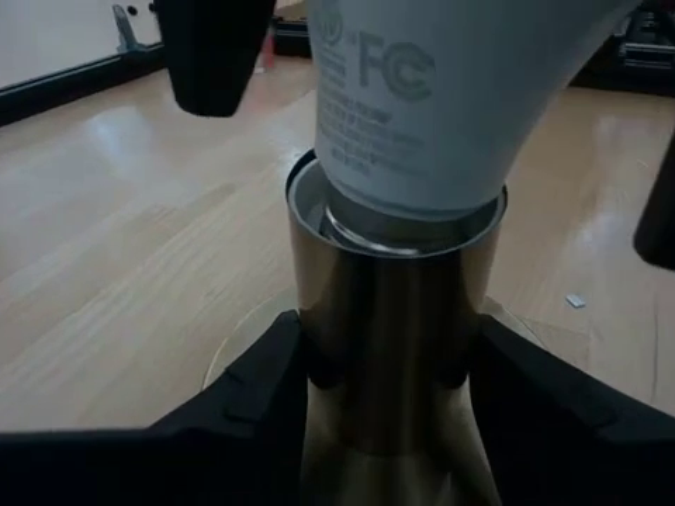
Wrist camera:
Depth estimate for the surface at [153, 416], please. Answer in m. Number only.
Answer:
0.129
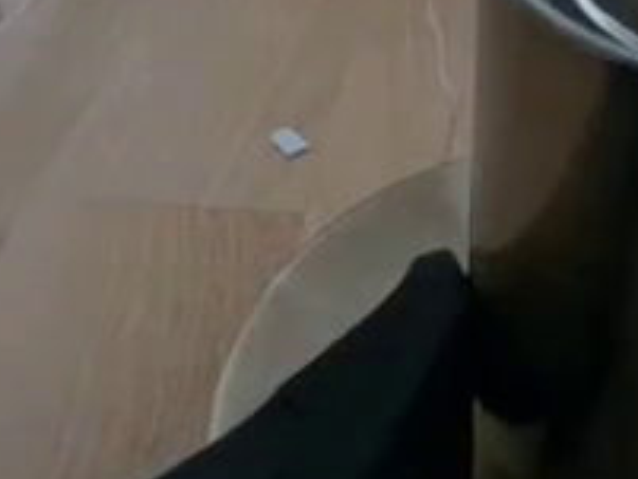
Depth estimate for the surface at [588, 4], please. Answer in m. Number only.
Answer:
0.068
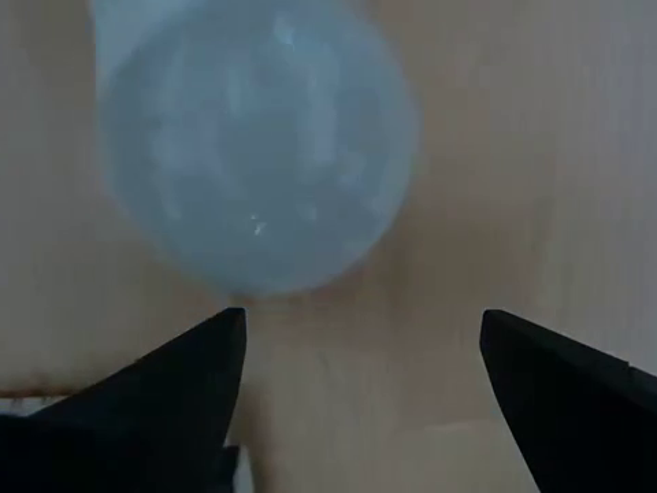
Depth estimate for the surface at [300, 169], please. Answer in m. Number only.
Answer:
0.116
